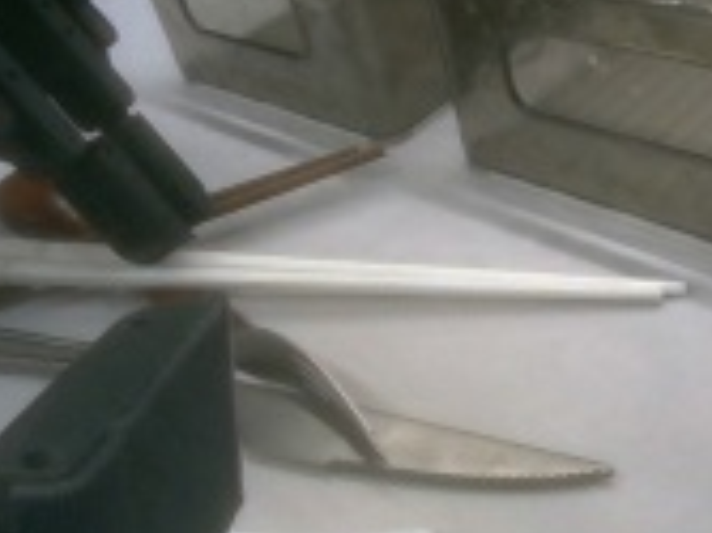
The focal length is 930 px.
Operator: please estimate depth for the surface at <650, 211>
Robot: ~11.1 inches
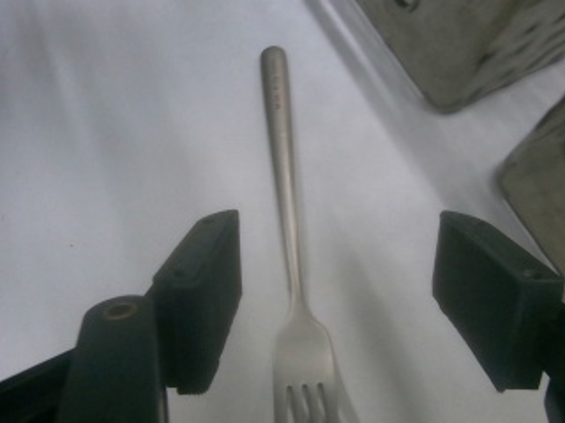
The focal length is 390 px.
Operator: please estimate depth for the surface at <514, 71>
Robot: ~6.3 inches
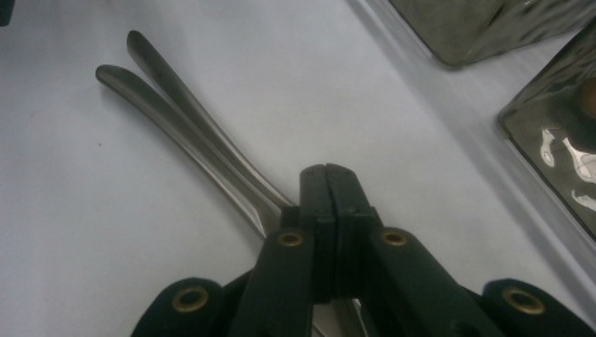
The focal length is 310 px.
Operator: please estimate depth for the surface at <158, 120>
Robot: ~5.4 inches
